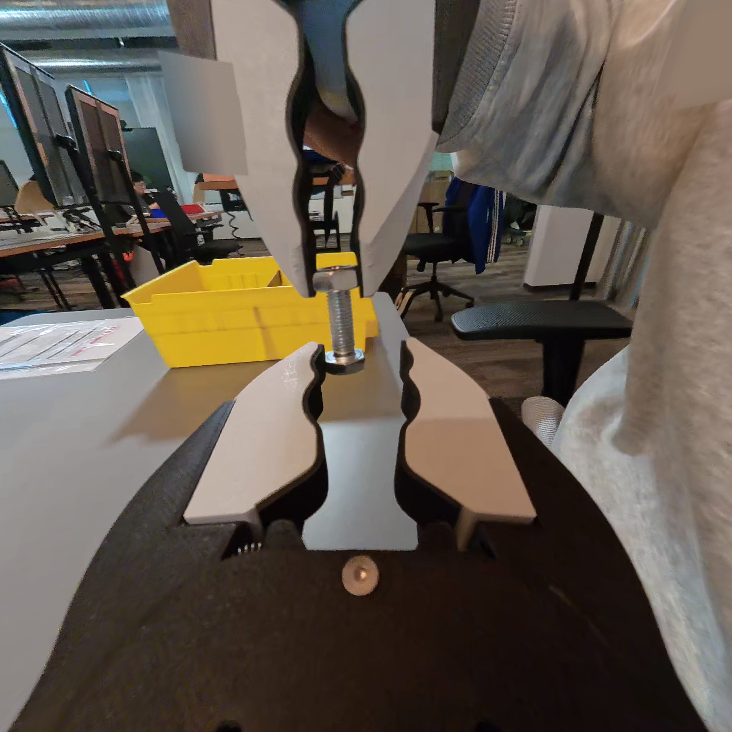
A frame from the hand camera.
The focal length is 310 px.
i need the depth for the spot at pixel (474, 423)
84 millimeters
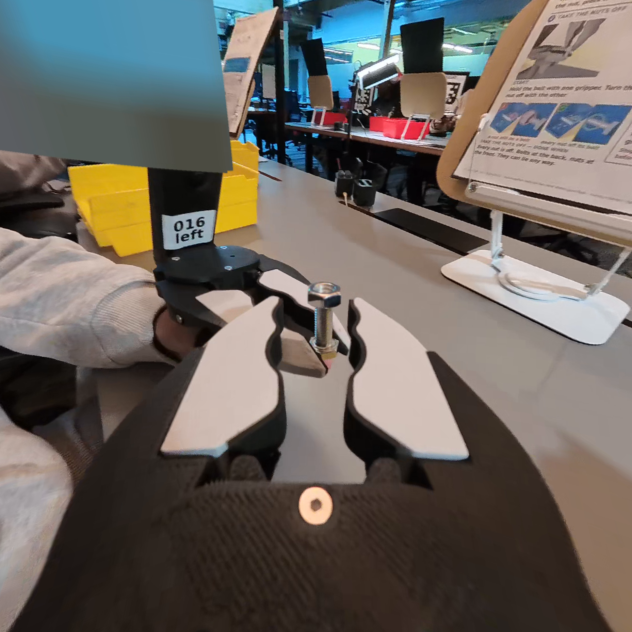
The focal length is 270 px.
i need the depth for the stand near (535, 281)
428 millimeters
